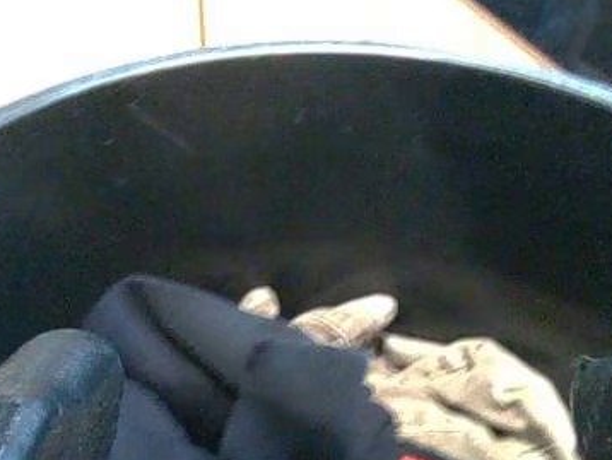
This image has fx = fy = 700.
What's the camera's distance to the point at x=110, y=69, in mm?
about 249 mm
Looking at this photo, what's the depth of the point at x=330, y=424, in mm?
about 220 mm
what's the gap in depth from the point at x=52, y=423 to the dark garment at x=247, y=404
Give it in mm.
about 152 mm
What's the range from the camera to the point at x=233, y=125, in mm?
about 281 mm
